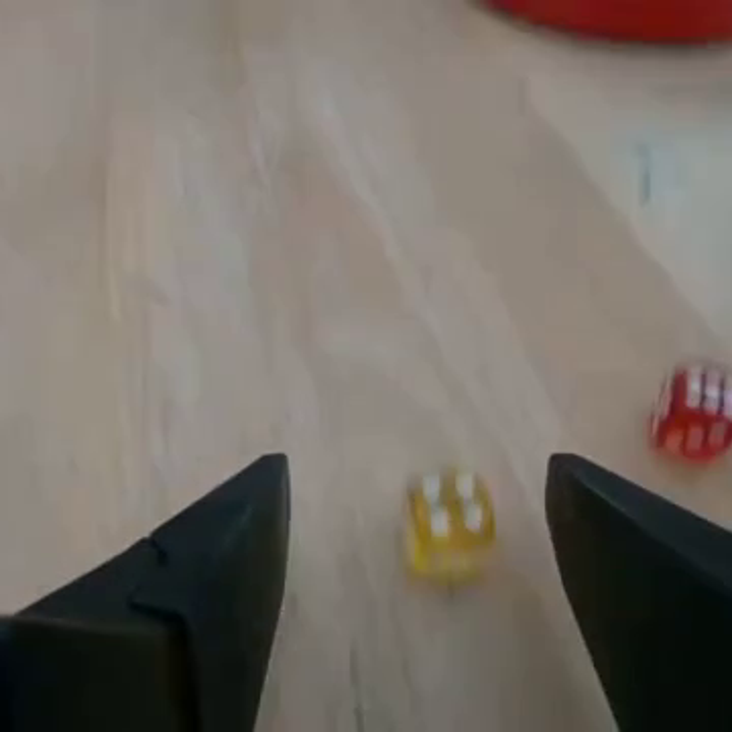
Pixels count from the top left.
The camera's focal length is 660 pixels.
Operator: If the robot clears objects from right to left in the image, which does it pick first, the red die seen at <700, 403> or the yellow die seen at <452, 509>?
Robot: the red die
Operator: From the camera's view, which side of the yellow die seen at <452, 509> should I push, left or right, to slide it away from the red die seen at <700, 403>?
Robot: right
